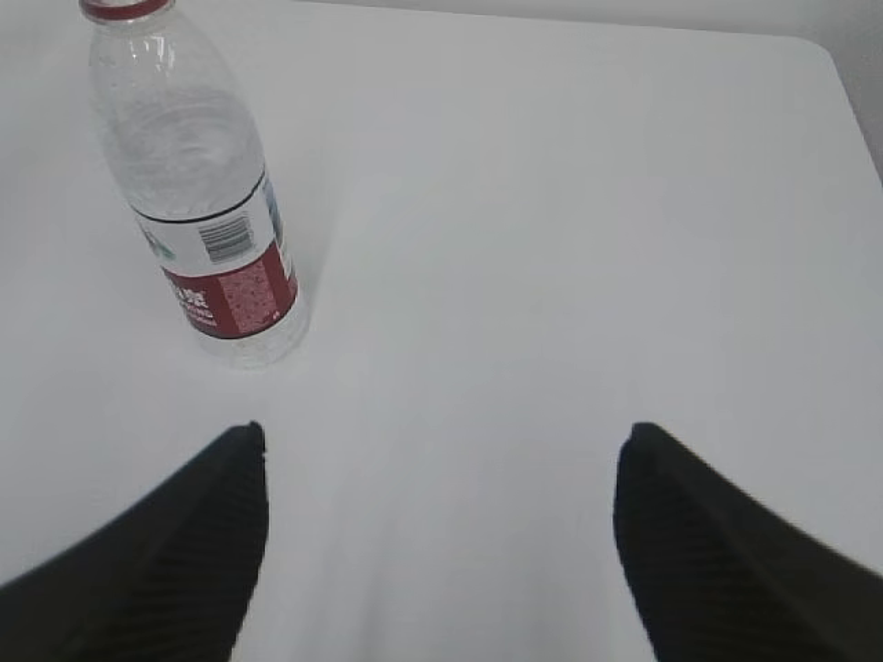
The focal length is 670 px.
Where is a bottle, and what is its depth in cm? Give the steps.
Pixel: (180, 137)
Edges: (129, 203), (260, 141)
Span in the image = sqrt((260 - 129)**2 + (203 - 141)**2) = 145 px
Real span ~ 6.1 cm
Distance = focal length * real span / span in the image = 670 * 6.1 / 145 = 28.2 cm
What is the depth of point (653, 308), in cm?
41.4
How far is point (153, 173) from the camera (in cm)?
27.4
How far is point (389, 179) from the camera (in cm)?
48.1
